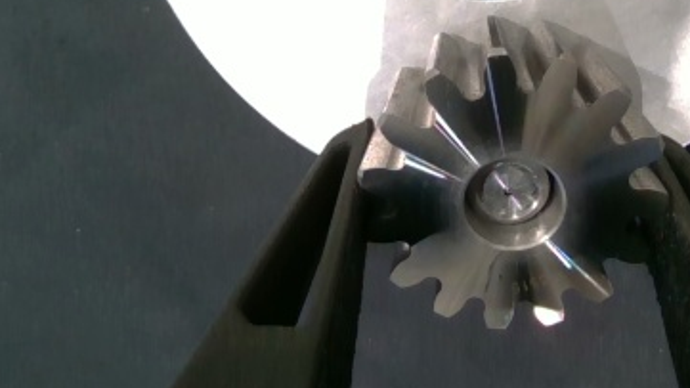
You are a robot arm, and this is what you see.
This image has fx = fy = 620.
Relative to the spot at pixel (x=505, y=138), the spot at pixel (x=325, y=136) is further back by 4.0 centimeters.
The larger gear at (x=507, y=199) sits 10.5 centimeters from the camera.
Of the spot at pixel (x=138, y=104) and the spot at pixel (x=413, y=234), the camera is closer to the spot at pixel (x=413, y=234).
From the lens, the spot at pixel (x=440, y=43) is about 11.7 centimeters away.
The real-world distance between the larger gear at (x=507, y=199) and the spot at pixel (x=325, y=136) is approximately 4.8 centimeters.
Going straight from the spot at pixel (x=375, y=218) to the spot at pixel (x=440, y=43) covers 3.7 centimeters.
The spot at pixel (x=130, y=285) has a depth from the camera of 17.6 centimeters.
